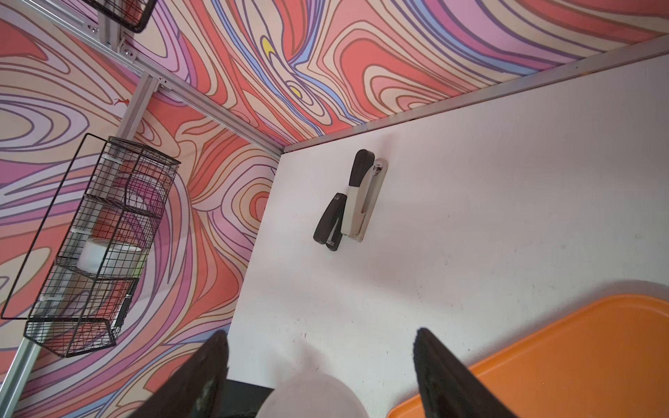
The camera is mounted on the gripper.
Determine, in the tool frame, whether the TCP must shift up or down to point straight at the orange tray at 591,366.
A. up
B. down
B
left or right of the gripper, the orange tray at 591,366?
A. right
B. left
A
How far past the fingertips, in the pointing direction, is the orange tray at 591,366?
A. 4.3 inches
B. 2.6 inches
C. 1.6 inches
B
